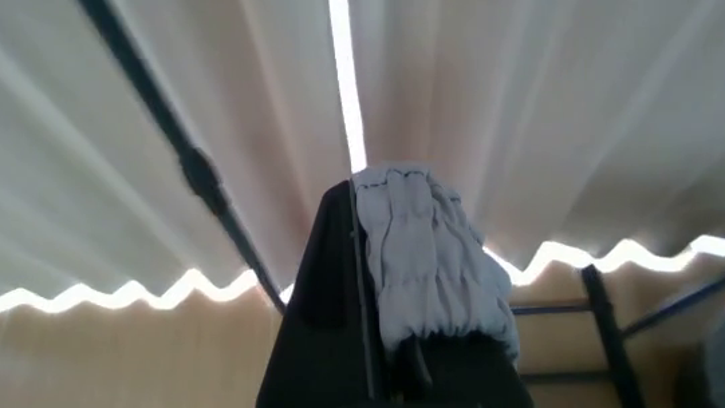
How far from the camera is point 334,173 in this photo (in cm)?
76.2

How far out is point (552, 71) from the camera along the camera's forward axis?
2.139ft

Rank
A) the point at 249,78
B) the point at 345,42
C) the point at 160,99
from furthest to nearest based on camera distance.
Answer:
1. the point at 249,78
2. the point at 345,42
3. the point at 160,99

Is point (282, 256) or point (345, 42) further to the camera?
point (282, 256)

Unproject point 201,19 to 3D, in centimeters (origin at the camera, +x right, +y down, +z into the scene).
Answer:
(-19.1, -22.0, 51.2)

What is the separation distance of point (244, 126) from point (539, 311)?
2.936 feet

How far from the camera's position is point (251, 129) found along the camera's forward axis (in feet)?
2.276

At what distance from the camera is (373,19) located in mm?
481

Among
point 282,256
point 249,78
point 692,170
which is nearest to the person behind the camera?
point 249,78

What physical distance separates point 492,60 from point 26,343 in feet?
4.812

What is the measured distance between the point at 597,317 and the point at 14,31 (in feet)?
4.227

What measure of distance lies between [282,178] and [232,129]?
0.614 feet

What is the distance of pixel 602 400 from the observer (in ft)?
3.442

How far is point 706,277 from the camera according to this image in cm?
116.4

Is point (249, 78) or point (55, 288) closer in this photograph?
point (249, 78)

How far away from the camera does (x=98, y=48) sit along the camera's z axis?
534 millimetres

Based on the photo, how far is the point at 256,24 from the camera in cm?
54.9

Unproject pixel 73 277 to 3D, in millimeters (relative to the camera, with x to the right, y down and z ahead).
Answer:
(-807, 205, 1163)

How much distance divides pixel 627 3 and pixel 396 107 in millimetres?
302

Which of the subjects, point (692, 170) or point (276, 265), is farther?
point (276, 265)

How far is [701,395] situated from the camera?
93.4 centimetres

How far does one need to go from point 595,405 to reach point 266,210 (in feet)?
2.911

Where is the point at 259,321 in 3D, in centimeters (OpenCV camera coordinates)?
(-29.0, 33.0, 120.7)
